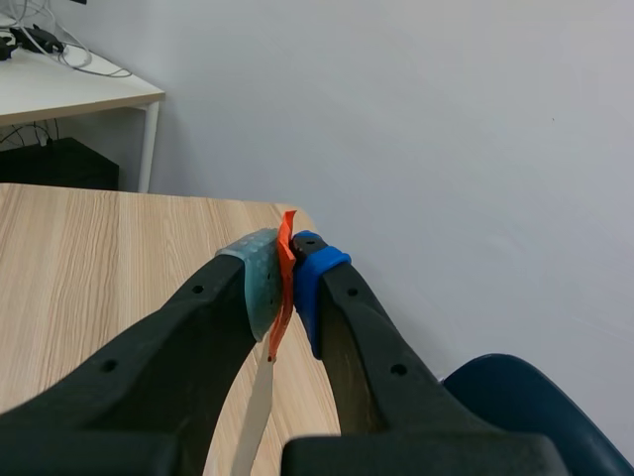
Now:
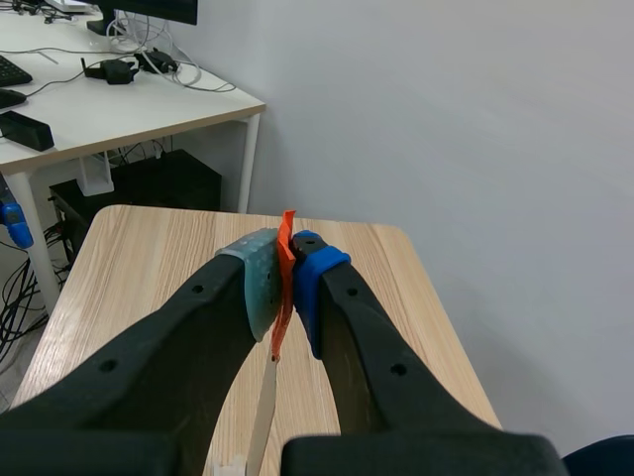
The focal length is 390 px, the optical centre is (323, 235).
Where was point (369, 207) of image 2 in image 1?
[271, 193]
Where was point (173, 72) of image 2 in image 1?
[59, 53]
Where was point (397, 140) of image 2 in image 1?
[296, 128]
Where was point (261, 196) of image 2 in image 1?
[161, 184]
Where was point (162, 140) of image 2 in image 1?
[47, 126]
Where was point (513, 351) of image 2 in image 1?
[403, 316]
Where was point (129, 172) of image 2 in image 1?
[8, 158]
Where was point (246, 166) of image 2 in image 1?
[145, 155]
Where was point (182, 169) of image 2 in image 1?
[73, 157]
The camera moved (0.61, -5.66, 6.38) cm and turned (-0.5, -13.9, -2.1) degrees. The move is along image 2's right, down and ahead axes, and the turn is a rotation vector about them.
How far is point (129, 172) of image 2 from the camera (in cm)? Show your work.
Same point in image 1: (8, 158)
Lens distortion: too large to triangulate
Depth by eye ≈ 117.8 cm
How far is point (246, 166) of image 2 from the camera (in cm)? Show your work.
Same point in image 1: (145, 155)
Lens distortion: small
Without the rotation = (145, 155) rotated by (0.5, 13.9, 2.1) degrees = (252, 153)
Shift in y = 153 − 166 = -13 px
Pixels from centre = 153 − 235 = -82 px
Depth = (focal length × move down − pixels from centre × move ahead) / shift = (390 × (-5.66) − (-82) × 6.38) / (-13) = (-2207.4 − (-523.16)) / (-13) = -1684.24 / (-13) = 129.6 cm
